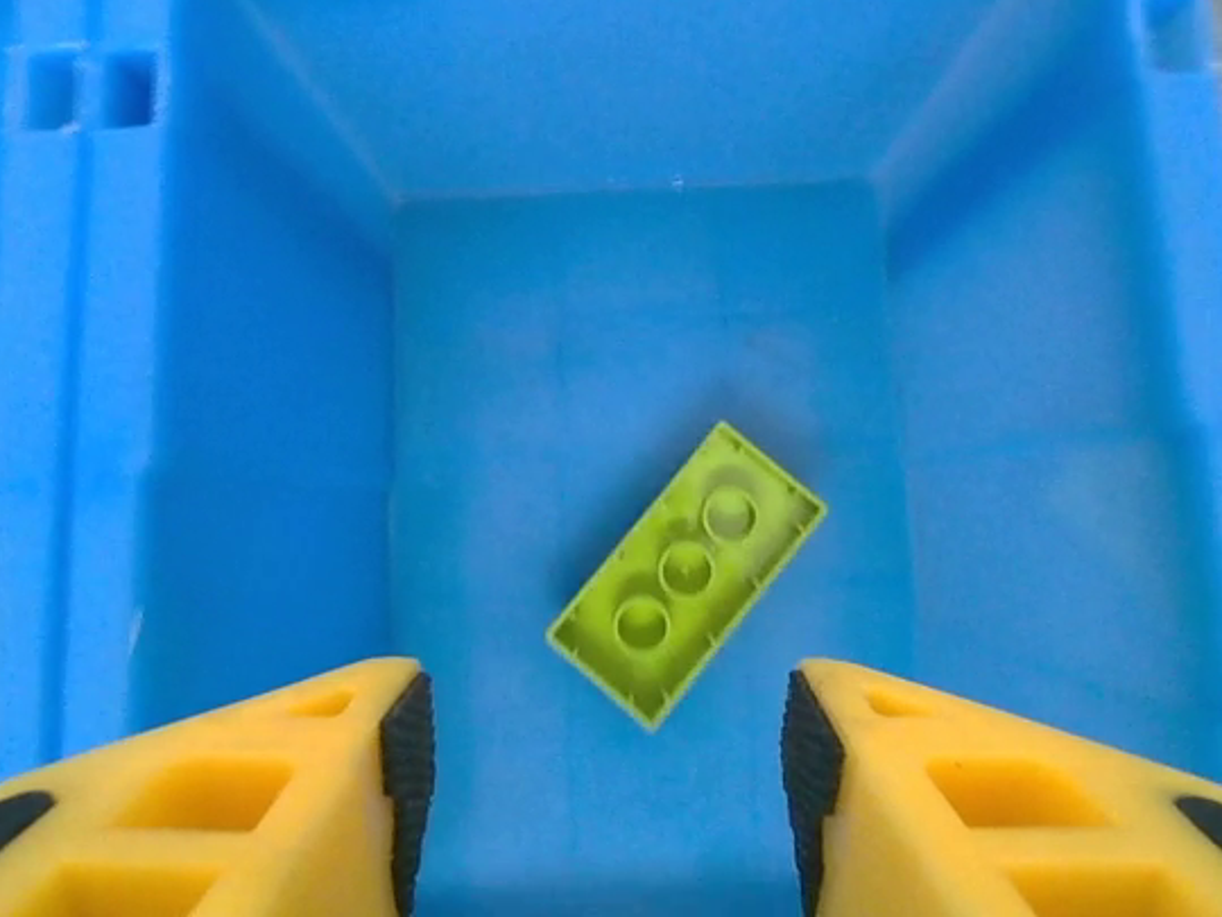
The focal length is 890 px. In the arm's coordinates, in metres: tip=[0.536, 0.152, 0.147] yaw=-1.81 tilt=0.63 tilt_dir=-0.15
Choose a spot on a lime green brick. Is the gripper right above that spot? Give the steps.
Lime green brick: pixel (725, 526)
Spot straight below the gripper: (639, 606)
Error right in the picture ≈ 0.020 m
Error up in the picture ≈ 0.018 m
Picture right, in the arm's axes = (cos(yaw), sin(yaw)) = (cos(-1.81), sin(-1.81)) = (-0.237, -0.972)
Picture up, in the arm's axes = (-sin(yaw), cos(yaw)) = (0.972, -0.237)
Move = error right · picture right + error up · picture up = 0.020 · (-0.237, -0.972) + 0.018 · (0.972, -0.237) = (0.013, -0.024) m
Target = tip + move = (0.536, 0.152) + (0.013, -0.024) = (0.549, 0.128) m
Length of the move = √(0.013² + (-0.024)²) = 0.027 m
Lined up (within 0.02 m)? 0.027 ≥ 0.02, so no
